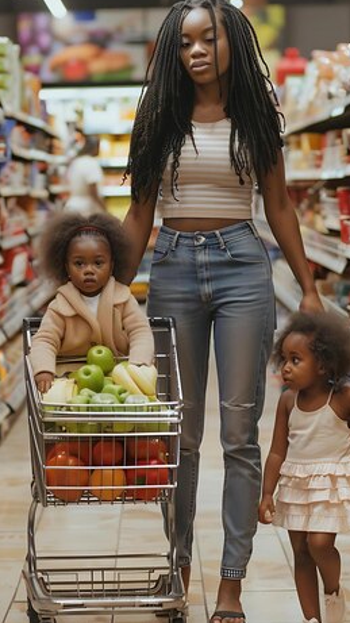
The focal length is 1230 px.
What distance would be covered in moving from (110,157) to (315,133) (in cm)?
462

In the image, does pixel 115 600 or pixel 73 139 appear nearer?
pixel 115 600

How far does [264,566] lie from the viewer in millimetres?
4006

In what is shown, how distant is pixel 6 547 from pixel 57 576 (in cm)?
44

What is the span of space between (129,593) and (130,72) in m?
11.5

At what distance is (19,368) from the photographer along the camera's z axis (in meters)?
7.26

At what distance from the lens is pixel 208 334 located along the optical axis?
347 cm

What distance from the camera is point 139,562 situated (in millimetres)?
4069

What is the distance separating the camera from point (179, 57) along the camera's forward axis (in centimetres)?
332

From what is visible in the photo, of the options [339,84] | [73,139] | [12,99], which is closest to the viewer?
[339,84]

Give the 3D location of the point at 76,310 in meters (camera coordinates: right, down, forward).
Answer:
(-0.27, 0.00, 3.33)

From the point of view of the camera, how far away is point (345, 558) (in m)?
4.09

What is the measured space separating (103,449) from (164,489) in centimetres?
24

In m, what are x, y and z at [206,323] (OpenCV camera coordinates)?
(0.09, 0.03, 3.46)

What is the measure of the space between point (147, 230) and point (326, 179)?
3.79 meters

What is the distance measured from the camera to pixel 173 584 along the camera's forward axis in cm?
326

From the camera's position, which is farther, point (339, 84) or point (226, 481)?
point (339, 84)

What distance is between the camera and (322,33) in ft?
48.5

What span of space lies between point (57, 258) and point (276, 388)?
166 inches

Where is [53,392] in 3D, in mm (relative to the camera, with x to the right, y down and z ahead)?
(-300, 200, 3040)

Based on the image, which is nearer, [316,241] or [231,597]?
[231,597]

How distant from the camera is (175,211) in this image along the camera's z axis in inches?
133

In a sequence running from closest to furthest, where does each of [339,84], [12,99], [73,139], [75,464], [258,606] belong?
[75,464] → [258,606] → [339,84] → [12,99] → [73,139]
